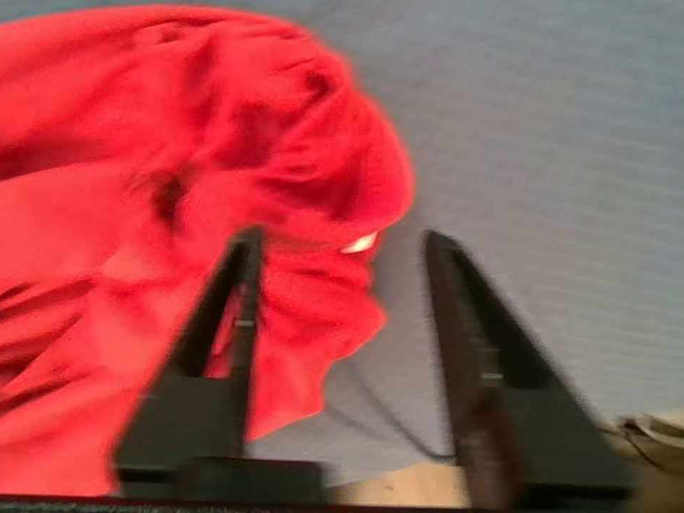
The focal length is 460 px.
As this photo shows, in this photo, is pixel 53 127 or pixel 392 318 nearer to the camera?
pixel 53 127

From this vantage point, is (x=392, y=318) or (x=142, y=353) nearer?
(x=142, y=353)

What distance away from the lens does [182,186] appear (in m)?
0.18

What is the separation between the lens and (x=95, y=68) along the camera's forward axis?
0.530 ft

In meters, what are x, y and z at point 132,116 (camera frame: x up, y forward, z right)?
(0.056, 0.175, -0.083)

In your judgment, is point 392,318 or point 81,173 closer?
point 81,173

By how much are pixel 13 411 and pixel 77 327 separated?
5.2cm

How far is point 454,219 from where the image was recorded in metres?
0.20

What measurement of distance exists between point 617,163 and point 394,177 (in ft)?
0.34

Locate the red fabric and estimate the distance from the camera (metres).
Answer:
(95,213), 0.176 metres

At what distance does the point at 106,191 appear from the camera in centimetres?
17.7

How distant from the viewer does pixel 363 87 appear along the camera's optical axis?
18.5 centimetres

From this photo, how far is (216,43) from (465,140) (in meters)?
0.10

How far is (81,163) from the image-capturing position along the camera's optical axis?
176mm

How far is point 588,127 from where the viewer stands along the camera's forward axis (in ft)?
0.64

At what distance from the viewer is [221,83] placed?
0.552 ft

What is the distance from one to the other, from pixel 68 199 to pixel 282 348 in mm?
104

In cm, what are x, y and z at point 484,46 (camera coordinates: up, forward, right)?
(8.0, 17.9, 5.4)
